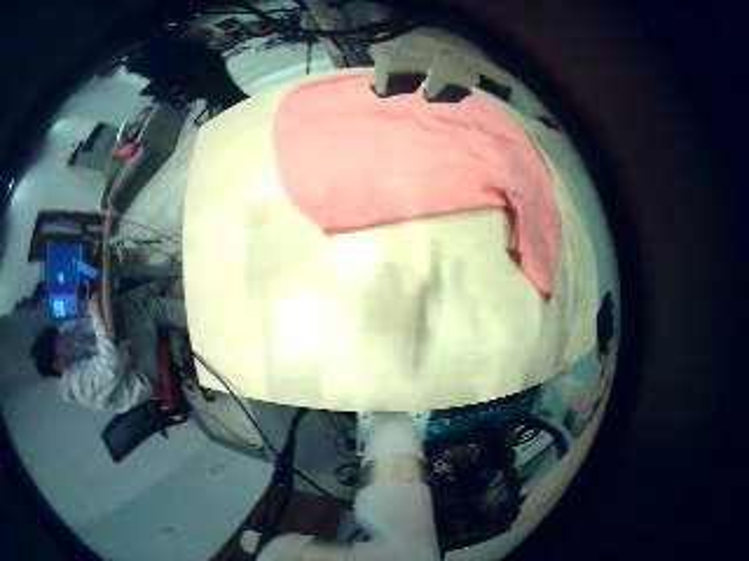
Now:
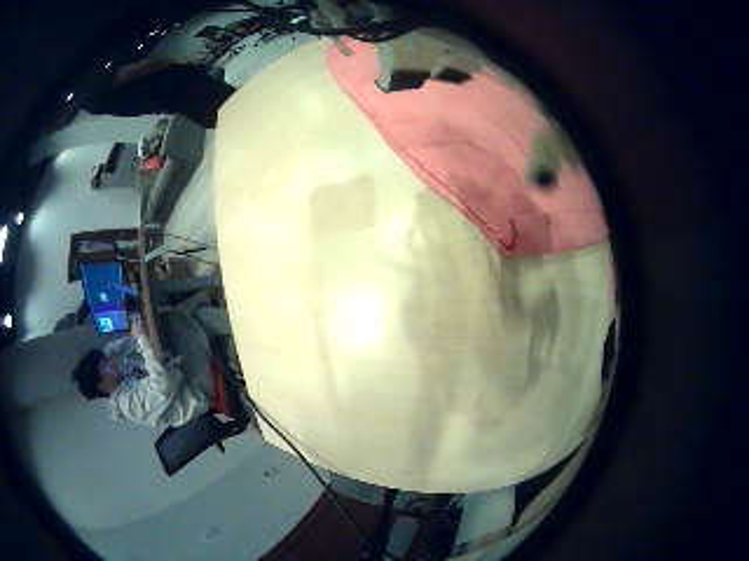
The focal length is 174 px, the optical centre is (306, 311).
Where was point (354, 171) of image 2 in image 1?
[265, 198]
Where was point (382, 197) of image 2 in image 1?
[275, 211]
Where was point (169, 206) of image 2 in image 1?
[131, 195]
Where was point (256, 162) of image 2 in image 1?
[219, 182]
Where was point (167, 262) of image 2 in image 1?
[121, 250]
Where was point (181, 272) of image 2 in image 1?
[132, 260]
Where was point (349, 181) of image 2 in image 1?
[262, 202]
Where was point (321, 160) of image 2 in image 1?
[252, 189]
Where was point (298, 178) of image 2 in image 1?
[240, 198]
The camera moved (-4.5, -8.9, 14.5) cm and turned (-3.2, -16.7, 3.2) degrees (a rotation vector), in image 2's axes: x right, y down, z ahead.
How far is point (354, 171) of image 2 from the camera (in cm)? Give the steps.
In image 1: (265, 198)
Lens distortion: too large to triangulate
Estimated depth ≈ 12.3 cm
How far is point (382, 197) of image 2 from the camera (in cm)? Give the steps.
In image 1: (275, 211)
Lens distortion: too large to triangulate
Estimated depth ≈ 11.7 cm
